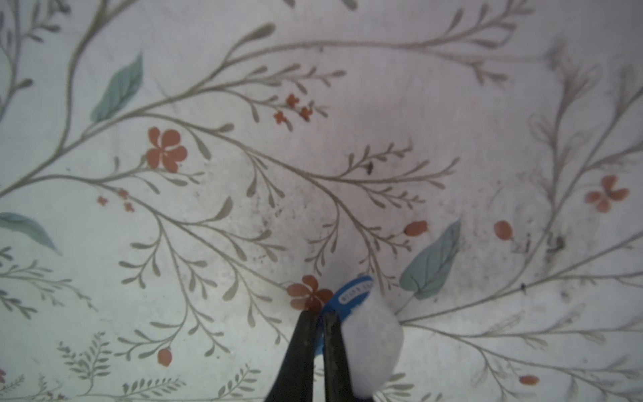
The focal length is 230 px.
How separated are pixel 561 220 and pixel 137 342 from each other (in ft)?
0.62

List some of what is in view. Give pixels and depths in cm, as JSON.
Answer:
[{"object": "blue-and-white label", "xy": [361, 323], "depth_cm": 8.8}]

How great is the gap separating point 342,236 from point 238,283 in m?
0.05

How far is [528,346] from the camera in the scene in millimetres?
97

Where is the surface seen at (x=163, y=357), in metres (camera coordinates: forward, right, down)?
(0.111, -0.076, 0.074)

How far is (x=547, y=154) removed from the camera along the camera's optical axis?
0.08 metres

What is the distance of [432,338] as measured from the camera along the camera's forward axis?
0.10 meters

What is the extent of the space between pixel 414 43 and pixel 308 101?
3.7cm

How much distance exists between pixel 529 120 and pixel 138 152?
13.7 centimetres

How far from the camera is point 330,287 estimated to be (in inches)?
3.72

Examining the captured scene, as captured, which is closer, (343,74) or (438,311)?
(343,74)

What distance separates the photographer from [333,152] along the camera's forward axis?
8.0cm

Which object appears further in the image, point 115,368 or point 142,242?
point 115,368

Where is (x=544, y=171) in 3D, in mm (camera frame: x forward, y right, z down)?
(77, 78, -8)

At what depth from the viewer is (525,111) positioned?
7.3 cm

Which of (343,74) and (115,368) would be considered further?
(115,368)

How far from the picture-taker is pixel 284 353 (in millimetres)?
70

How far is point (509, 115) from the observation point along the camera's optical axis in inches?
2.88
